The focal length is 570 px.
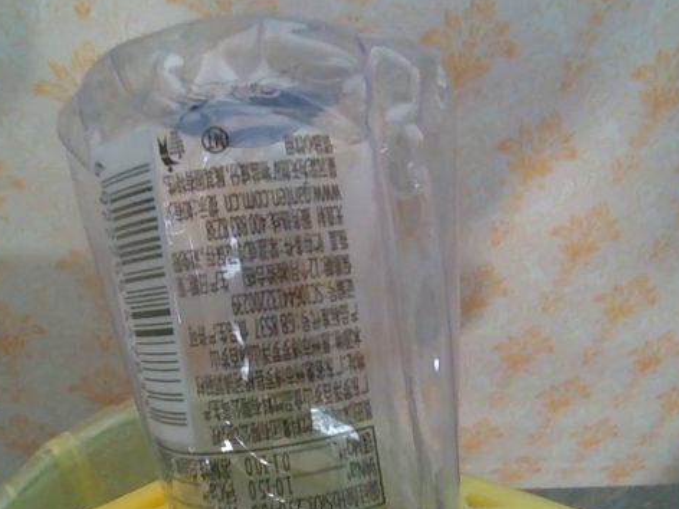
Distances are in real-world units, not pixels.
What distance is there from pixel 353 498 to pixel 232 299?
0.03m

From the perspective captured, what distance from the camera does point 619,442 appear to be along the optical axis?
62.9 cm

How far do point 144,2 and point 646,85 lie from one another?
12.20 inches

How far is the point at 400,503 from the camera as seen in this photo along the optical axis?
7.1cm

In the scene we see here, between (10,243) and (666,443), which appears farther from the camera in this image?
(666,443)

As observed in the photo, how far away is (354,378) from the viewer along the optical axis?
0.231 ft

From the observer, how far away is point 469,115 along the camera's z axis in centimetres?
36.7

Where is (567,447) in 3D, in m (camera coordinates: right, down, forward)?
(0.250, 0.213, 0.617)

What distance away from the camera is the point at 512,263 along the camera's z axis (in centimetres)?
44.7

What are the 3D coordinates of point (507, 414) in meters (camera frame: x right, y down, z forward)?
(0.167, 0.161, 0.563)

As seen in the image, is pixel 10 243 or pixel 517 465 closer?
pixel 10 243

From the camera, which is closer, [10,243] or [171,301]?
[171,301]

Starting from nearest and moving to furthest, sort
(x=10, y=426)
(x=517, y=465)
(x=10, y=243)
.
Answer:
(x=10, y=243) → (x=10, y=426) → (x=517, y=465)

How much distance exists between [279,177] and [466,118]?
1.051 feet

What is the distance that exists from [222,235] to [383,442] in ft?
0.11

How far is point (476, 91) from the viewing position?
358 mm

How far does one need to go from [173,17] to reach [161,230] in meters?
0.27

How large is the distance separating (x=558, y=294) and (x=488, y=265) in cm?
7.8

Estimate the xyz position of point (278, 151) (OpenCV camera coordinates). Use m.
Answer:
(-0.008, -0.013, 0.071)

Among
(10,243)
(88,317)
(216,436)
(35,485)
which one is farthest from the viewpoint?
(88,317)

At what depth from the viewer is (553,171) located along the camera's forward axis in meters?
0.40

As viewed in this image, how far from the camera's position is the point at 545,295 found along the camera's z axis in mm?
474

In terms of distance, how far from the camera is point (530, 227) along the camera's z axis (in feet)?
1.41
